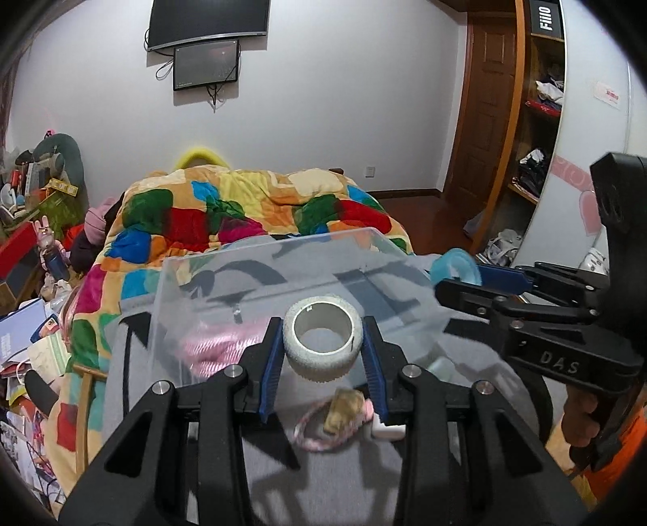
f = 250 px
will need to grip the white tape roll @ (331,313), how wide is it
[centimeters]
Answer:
3.5 cm
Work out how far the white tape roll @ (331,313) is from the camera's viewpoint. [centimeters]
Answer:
12.1 cm
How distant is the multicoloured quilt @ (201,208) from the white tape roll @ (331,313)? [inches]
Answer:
25.5 in
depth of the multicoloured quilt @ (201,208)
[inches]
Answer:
25.0 in
